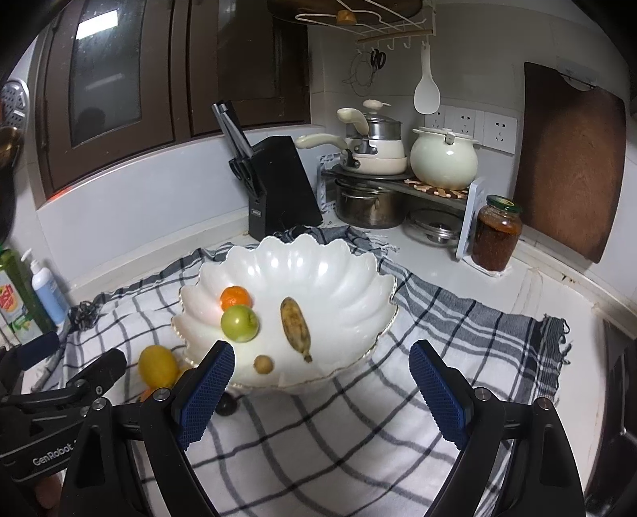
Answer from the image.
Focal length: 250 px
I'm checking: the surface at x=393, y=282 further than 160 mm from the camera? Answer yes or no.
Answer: yes
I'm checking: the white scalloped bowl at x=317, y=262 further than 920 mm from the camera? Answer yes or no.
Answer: no
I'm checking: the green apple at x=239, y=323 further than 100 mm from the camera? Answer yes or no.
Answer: yes
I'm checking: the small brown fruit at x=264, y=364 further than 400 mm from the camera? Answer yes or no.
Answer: no
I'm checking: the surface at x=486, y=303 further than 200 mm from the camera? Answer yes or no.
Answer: yes
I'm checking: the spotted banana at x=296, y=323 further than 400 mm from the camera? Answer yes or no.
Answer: no
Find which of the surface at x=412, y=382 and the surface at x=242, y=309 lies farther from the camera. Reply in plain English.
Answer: The surface at x=242, y=309.
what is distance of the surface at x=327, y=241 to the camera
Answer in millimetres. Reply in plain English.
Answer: 510 mm.
